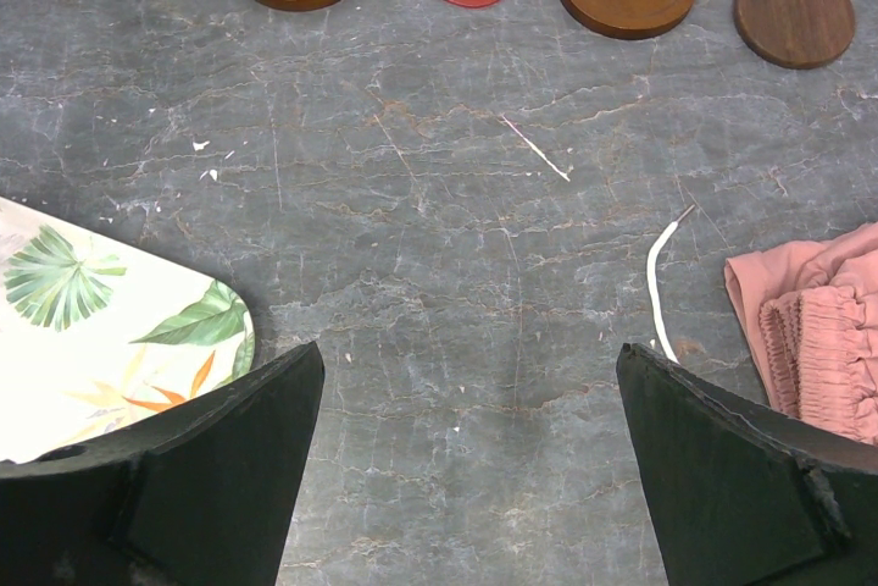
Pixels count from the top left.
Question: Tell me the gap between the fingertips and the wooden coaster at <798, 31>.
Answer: 40.3 cm.

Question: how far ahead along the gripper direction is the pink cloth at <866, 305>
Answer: 10.2 cm.

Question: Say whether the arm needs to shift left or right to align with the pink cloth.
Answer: Right.

